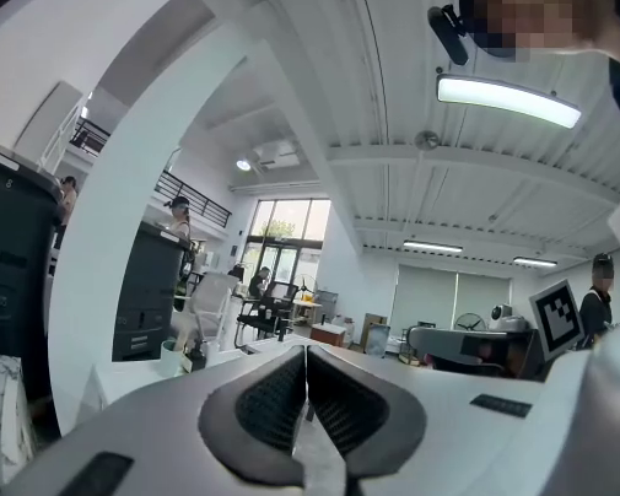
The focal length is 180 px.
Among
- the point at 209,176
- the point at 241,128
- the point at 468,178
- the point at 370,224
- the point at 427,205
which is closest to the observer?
the point at 468,178

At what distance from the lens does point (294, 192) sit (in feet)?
21.52

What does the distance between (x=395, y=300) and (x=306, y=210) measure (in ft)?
13.22

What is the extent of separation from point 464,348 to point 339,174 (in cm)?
249.5

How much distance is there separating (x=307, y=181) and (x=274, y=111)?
7.741 ft

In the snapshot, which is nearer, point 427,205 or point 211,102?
point 427,205

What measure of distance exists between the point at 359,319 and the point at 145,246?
194.93 inches

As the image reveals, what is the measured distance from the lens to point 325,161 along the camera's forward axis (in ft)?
6.47

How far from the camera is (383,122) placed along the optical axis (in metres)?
1.54

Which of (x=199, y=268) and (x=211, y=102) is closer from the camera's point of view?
(x=211, y=102)

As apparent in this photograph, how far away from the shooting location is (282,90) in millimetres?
1205

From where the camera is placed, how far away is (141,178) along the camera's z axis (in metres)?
0.44

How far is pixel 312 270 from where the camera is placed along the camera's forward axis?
5613 mm

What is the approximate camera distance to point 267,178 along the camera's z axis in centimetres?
669.5

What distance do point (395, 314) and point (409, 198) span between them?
3292 mm

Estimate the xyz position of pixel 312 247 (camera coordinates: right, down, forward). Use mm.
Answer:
(77, -21, 5852)

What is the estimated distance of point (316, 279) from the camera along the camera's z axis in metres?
5.45

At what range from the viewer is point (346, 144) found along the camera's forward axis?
1.96 meters

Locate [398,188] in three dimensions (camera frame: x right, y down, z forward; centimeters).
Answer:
(127.4, -86.6, 248.4)

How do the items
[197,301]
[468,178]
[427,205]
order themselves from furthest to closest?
[427,205] → [468,178] → [197,301]

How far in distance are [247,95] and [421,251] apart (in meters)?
6.37

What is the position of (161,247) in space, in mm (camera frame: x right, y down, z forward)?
(-760, -9, 798)
